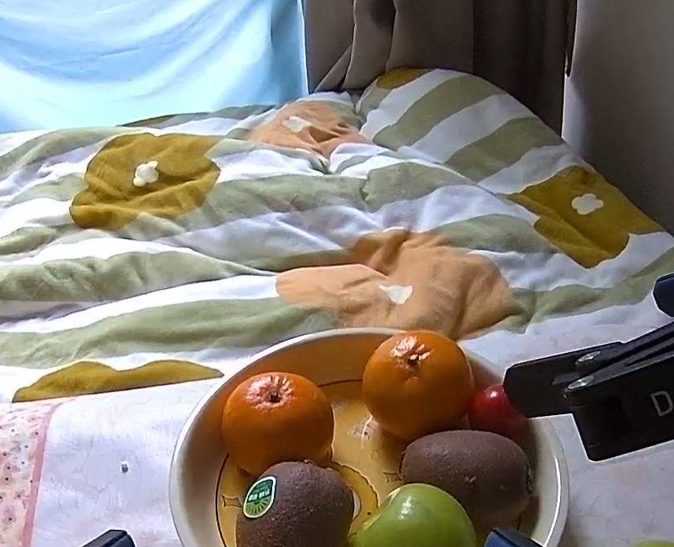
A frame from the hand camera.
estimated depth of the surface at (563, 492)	270 mm
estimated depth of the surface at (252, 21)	1410 mm
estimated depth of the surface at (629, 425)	128 mm
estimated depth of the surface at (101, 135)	1059 mm
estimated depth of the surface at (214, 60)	1436 mm
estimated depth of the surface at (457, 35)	1245 mm
